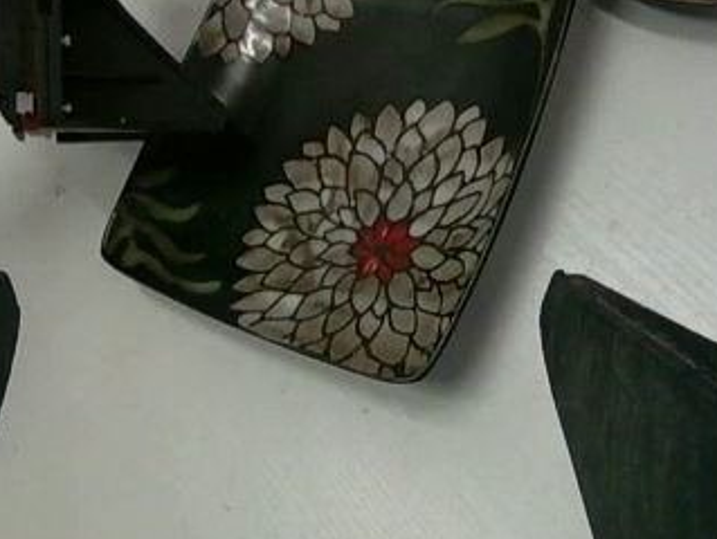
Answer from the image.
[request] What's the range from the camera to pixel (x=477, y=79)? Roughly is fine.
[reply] 376 mm
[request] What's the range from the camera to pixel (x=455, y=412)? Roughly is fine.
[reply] 348 mm
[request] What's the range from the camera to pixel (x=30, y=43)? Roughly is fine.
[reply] 336 mm
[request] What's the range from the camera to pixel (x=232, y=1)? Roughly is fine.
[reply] 438 mm
